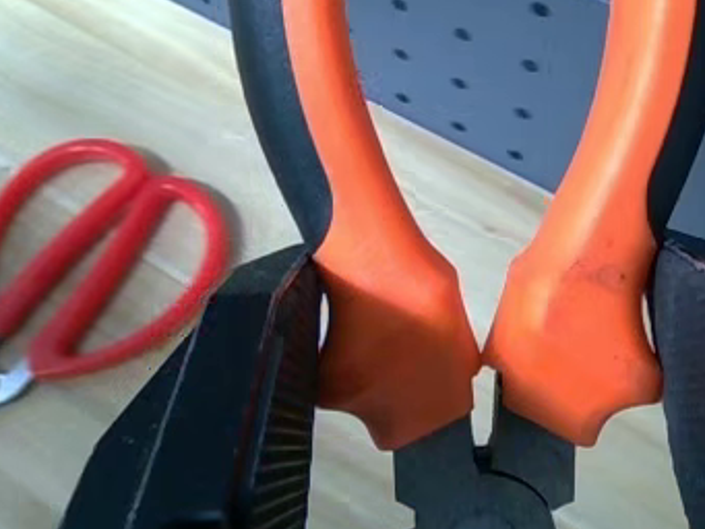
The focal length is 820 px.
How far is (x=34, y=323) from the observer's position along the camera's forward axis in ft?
0.95

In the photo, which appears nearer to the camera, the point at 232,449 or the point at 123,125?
the point at 232,449

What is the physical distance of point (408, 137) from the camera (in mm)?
313

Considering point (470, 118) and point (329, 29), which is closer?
point (329, 29)

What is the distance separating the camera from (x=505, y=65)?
10.10 inches

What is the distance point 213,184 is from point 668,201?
0.24 m

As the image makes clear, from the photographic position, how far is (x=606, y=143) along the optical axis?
0.09 meters

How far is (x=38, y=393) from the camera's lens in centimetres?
27.9

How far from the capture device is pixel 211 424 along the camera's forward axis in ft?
0.22

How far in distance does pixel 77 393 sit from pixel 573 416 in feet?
0.71

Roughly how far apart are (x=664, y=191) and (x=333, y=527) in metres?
0.19

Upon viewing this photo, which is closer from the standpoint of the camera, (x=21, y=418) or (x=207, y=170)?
(x=21, y=418)

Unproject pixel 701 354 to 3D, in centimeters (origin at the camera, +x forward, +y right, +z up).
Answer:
(8.2, 3.6, -0.9)

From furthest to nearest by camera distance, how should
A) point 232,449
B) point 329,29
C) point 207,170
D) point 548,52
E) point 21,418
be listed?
point 207,170 > point 21,418 > point 548,52 > point 329,29 > point 232,449

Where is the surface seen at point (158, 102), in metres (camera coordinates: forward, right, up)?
(0.330, -0.077, 0.066)

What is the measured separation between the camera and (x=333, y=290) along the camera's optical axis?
9.2 centimetres

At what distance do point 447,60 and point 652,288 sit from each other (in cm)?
19.3

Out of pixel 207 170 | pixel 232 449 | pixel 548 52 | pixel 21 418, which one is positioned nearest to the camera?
pixel 232 449

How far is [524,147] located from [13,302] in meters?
0.18

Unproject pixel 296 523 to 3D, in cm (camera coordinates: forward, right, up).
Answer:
(8.0, -0.5, -2.4)

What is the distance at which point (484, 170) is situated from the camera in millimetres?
303

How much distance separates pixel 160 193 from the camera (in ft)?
0.99

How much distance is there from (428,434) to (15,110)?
0.29 metres
